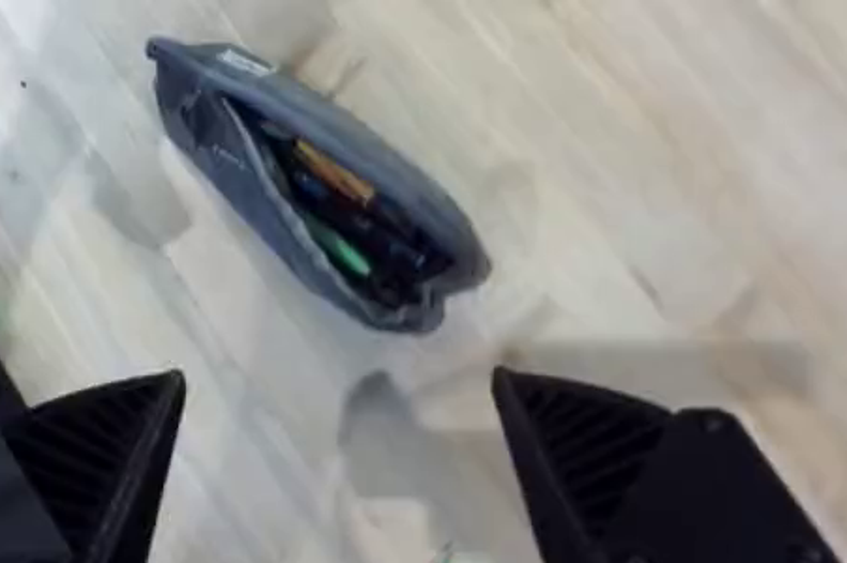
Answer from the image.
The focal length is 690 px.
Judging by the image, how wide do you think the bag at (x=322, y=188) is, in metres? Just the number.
0.090
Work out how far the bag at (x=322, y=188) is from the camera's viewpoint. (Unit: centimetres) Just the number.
40.1
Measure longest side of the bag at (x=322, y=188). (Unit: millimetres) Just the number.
225
